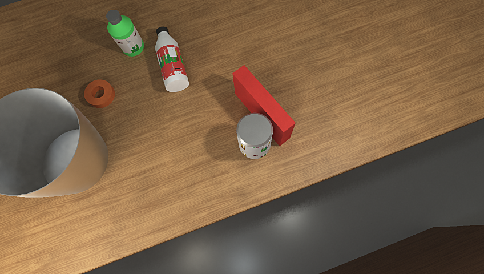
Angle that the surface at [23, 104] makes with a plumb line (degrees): 5
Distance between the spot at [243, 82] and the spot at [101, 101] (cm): 35.8
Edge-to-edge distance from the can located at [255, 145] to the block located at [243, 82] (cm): 0.4
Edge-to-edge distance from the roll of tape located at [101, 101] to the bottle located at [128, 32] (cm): 8.9
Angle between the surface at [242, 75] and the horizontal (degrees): 0
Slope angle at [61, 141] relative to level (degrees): 0
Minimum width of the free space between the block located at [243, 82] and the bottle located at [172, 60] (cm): 11.1
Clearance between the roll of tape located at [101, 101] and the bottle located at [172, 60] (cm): 12.8
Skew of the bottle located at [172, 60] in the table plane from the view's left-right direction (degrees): 73
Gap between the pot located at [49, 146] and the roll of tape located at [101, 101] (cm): 5.4
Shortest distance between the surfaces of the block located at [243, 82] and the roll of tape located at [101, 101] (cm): 30.0
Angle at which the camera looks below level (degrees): 73
